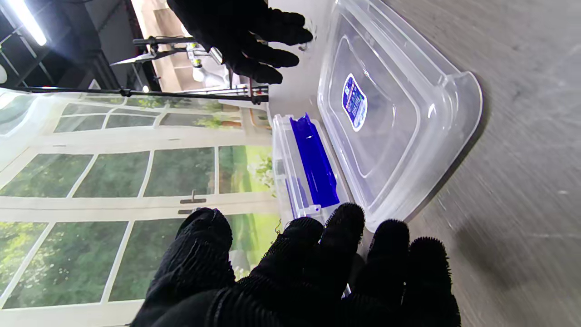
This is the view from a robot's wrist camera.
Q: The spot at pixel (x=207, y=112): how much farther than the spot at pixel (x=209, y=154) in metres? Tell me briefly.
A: Looks like 0.185 m.
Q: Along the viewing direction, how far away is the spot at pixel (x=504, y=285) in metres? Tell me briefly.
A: Around 0.112 m.
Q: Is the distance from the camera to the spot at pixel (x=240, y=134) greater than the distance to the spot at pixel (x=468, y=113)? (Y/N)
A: Y
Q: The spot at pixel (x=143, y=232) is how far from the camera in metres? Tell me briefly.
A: About 0.599 m from the camera.
